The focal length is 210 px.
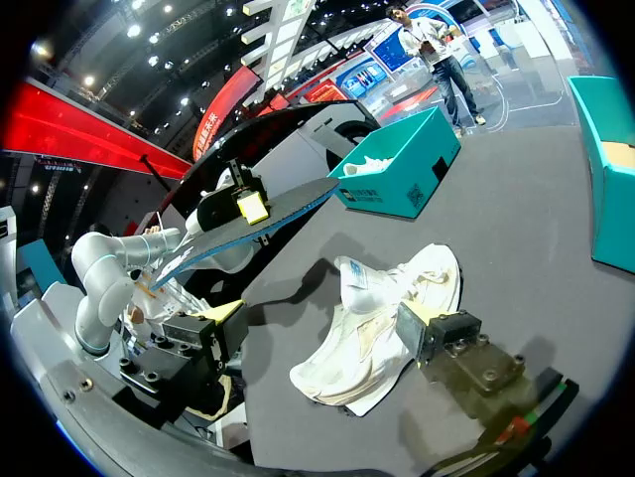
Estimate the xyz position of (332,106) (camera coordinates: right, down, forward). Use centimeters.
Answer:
(15.2, -175.4, 266.9)

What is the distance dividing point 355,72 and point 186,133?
5517 millimetres

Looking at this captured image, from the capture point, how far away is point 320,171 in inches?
108.06

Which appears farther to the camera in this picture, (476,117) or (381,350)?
(476,117)

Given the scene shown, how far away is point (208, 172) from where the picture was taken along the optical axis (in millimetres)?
2291

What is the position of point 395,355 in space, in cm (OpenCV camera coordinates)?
(8.6, 14.8, 20.4)

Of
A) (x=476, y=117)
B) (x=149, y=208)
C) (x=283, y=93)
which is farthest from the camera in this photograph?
(x=283, y=93)

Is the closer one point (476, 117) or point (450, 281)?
point (450, 281)

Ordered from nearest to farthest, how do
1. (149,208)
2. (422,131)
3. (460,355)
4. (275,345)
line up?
(460,355)
(422,131)
(275,345)
(149,208)

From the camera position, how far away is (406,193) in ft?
1.409

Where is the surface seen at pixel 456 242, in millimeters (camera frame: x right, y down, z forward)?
(237, 25, 316)

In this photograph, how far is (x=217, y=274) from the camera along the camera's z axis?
2504mm

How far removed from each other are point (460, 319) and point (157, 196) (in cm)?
696.3

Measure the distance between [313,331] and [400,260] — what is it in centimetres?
24.3

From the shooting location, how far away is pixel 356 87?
17.825 feet

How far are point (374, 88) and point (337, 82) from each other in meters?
1.249

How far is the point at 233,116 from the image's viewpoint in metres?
5.006

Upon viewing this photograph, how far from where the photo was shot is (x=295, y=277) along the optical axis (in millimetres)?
684

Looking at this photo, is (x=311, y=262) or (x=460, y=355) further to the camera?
(x=311, y=262)

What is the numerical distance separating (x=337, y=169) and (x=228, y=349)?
28.11 inches

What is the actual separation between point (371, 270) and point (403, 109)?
4.978m

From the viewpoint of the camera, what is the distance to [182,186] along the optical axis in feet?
7.128

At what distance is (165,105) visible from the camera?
3666mm
